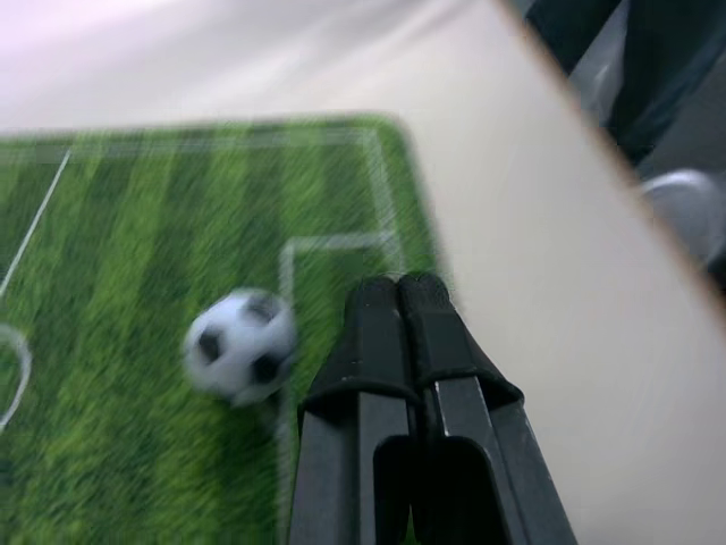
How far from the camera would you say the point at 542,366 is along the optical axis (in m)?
0.11

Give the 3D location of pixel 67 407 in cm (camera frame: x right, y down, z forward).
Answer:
(-7.1, 3.2, 10.6)

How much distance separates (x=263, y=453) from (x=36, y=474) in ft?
0.17

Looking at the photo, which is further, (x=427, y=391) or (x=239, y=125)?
(x=239, y=125)

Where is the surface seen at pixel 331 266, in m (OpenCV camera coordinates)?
(-0.009, -0.002, 0.130)

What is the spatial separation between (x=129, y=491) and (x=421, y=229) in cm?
10.0

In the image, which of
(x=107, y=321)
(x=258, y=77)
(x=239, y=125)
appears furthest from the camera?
(x=258, y=77)

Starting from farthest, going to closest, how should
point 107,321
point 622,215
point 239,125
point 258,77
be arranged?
point 258,77 → point 239,125 → point 622,215 → point 107,321

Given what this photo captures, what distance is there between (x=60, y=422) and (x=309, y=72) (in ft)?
0.56

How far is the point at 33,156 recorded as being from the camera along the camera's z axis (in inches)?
6.28

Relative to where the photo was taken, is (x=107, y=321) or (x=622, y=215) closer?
(x=107, y=321)

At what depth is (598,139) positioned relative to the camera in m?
0.17

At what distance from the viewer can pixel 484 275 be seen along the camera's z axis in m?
0.13

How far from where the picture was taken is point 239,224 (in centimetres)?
14.0

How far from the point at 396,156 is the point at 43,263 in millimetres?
117

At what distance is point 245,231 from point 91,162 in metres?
0.07

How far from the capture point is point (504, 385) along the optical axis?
0.213ft

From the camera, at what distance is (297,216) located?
142 mm

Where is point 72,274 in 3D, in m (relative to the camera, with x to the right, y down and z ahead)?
(-0.085, 0.000, 0.129)

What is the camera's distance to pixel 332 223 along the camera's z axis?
140 millimetres

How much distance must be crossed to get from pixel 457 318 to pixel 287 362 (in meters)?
0.04

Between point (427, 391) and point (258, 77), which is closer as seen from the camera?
point (427, 391)

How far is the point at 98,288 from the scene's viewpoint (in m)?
0.13
